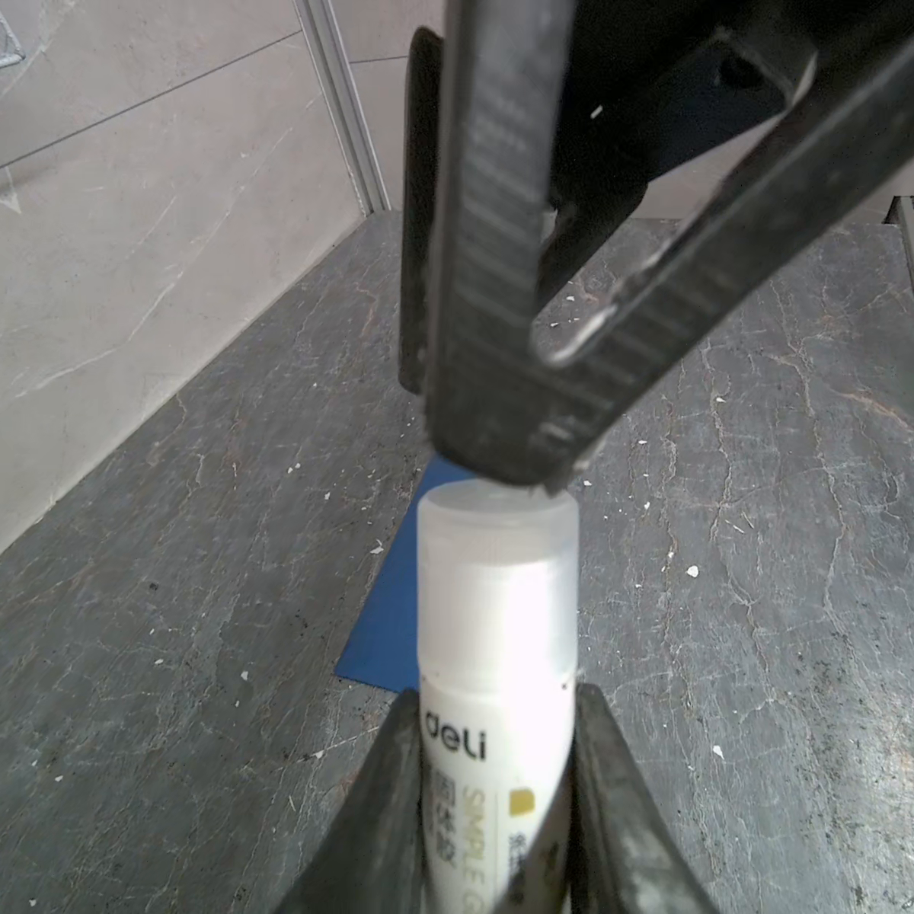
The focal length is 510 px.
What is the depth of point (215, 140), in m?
0.604
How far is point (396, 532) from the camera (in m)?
0.394
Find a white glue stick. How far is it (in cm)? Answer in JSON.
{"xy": [499, 618], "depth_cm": 7.1}
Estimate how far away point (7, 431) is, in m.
0.462
